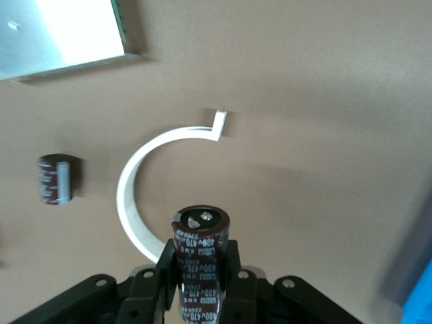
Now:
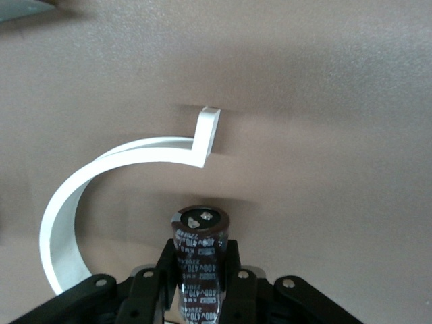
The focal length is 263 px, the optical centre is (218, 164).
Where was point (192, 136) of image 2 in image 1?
[211, 126]
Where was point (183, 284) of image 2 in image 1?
moved
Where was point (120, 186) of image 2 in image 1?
[166, 157]
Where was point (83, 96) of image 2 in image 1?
[149, 103]
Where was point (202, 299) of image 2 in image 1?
moved
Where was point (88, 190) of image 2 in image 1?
[145, 159]
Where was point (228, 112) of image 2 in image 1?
[231, 113]
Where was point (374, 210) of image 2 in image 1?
[317, 172]
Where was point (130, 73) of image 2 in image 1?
[177, 90]
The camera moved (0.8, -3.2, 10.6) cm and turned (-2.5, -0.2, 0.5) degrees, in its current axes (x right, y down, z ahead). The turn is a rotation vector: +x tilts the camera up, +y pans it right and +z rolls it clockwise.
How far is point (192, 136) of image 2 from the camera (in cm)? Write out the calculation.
In image 1: (211, 126)
Lens distortion: small
With the camera's turn undone = (211, 126) rotated by (2.5, 0.2, -0.5) degrees = (211, 114)
Disparity in y = 114 - 136 = -22 px
Pixels from centre = 114 - 164 = -50 px
Depth = (focal length · move down - pixels from centre · move ahead) / disparity = (263 · (-3.2) - (-50) · 10.6) / (-22) = (-841.6 - (-530)) / (-22) = -311.6 / (-22) = 14.2 cm
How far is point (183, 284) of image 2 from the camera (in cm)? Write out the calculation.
In image 1: it moved, so can't triangulate
Depth by eye ≈ 13.3 cm
